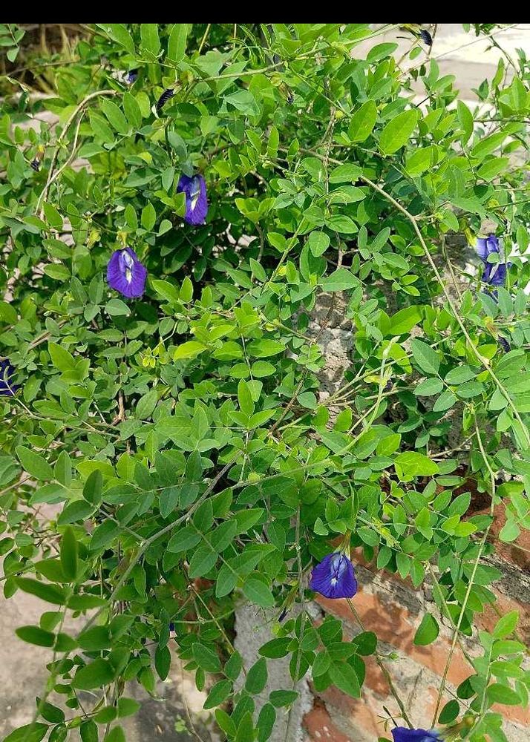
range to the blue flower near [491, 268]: 0.800m
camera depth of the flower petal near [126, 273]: 0.824m
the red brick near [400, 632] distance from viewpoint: 0.865m
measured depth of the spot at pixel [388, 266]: 0.766m
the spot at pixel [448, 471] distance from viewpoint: 0.728m
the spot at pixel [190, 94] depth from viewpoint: 0.769m
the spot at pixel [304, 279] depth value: 0.753m
